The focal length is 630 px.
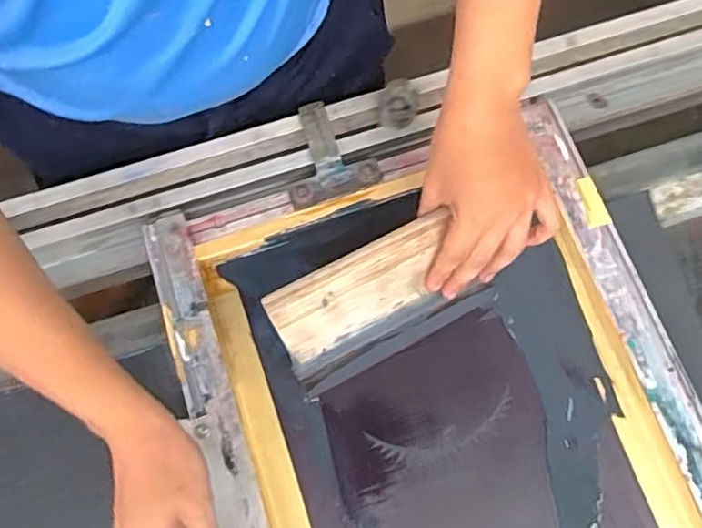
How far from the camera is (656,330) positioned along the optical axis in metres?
0.527

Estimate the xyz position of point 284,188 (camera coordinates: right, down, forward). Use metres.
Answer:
(-0.061, -0.069, 0.576)

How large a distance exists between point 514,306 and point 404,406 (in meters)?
0.132

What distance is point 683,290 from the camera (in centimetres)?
58.4

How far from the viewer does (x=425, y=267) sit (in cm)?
48.3

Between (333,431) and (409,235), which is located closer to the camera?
(409,235)

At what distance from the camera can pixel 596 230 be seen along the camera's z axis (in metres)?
0.551

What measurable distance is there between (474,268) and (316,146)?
0.186m

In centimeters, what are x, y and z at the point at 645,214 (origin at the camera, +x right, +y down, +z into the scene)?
(27.6, -4.6, 58.8)

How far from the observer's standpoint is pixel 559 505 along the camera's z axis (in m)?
0.507

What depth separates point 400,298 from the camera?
49.7 cm

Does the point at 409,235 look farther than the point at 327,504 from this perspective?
No

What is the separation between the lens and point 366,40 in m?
0.587

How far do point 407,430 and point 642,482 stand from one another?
196mm

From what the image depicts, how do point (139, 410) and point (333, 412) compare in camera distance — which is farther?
point (333, 412)

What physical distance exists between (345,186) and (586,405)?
0.922ft

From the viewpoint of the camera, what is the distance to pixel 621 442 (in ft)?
1.723

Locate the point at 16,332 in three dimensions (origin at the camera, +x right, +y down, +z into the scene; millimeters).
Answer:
(-207, 42, 388)

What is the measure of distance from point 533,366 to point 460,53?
0.274m

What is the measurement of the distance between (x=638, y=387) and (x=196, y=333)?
0.376 m

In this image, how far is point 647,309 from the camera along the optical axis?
1.742 ft

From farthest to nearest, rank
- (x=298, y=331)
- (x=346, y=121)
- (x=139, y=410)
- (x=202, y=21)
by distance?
1. (x=346, y=121)
2. (x=298, y=331)
3. (x=139, y=410)
4. (x=202, y=21)

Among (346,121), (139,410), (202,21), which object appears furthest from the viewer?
(346,121)
